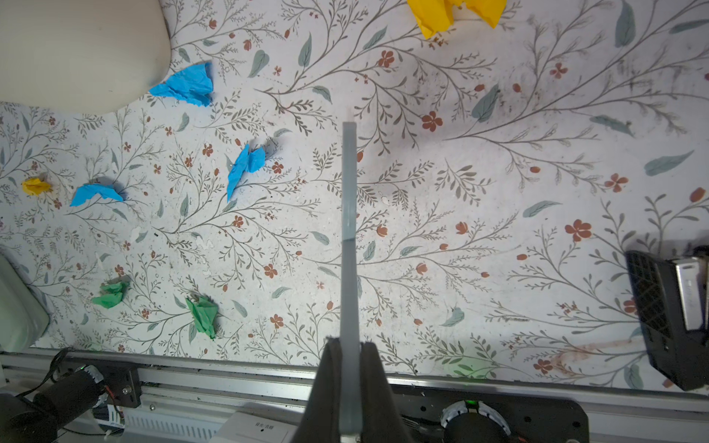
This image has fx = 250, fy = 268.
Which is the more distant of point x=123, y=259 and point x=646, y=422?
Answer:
point x=123, y=259
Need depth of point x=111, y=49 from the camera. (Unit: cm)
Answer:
25.6
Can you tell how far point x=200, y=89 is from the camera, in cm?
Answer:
30.6
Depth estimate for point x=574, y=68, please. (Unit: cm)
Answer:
21.2
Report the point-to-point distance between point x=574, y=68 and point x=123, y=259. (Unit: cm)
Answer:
60.8
